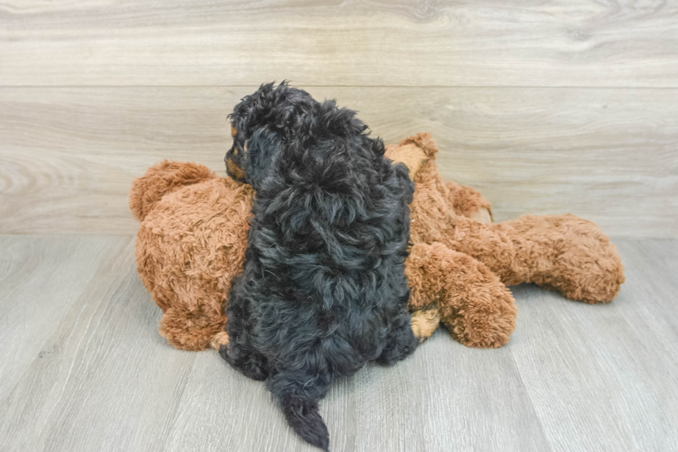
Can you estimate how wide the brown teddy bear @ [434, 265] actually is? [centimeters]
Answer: approx. 19.2 centimeters
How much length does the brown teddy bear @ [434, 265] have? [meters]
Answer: approx. 0.493 meters
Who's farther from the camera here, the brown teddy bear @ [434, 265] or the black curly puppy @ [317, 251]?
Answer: the brown teddy bear
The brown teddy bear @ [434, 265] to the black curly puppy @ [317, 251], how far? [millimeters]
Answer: approx. 151 millimeters
